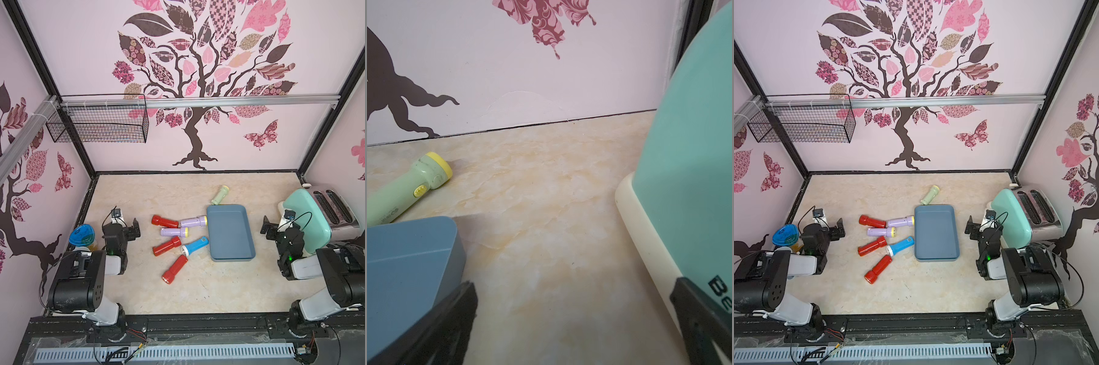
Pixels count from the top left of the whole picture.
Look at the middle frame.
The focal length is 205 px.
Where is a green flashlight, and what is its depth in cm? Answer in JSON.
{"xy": [394, 195], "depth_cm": 26.6}
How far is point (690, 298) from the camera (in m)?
0.083
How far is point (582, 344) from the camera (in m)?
0.159
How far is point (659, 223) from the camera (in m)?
0.165
